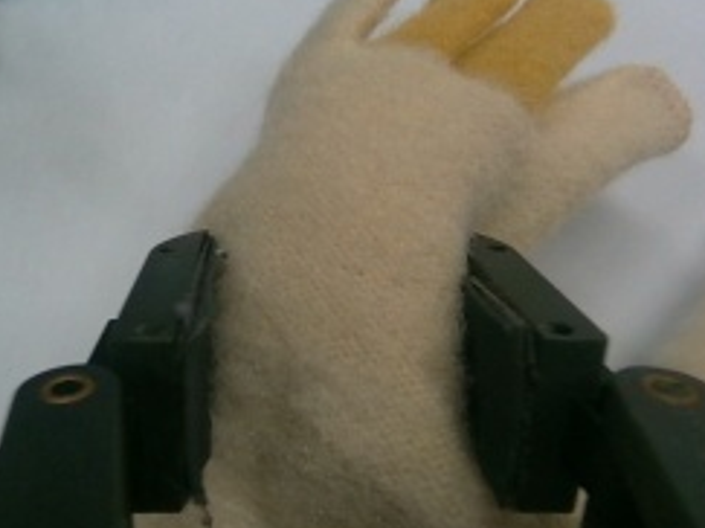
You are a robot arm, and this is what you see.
In terms of distance to the camera, between the spot at pixel [343, 216] and the spot at pixel [578, 172] the larger belongs to the spot at pixel [578, 172].
The z-distance from the camera to the spot at pixel [62, 50] is 0.208 meters.
The spot at pixel [134, 105] and the spot at pixel [343, 216] sit about 0.134 meters from each other.
The camera depth at the spot at pixel [509, 320] is 0.080 meters.
The camera is separated from the spot at pixel [308, 7] by 0.223 meters.
In terms of distance to the camera, between the spot at pixel [134, 105] and the spot at pixel [654, 488] the larger belongs to the spot at pixel [134, 105].
